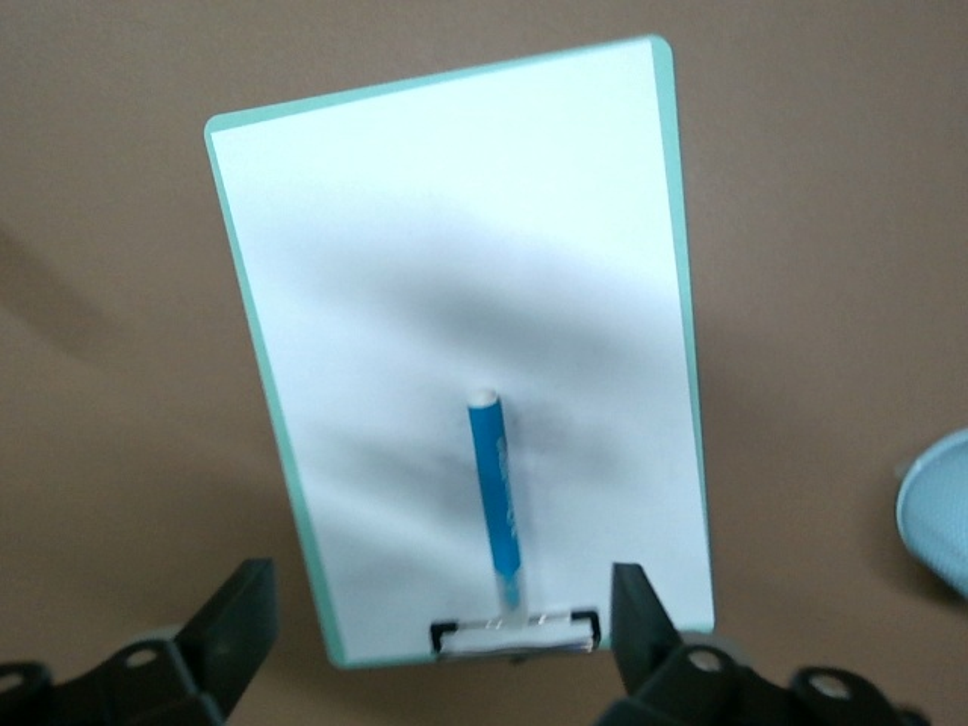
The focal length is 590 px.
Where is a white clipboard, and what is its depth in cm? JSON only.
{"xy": [469, 303], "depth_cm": 29.1}
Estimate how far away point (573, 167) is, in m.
0.274
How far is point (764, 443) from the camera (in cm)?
29.8
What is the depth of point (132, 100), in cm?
28.2
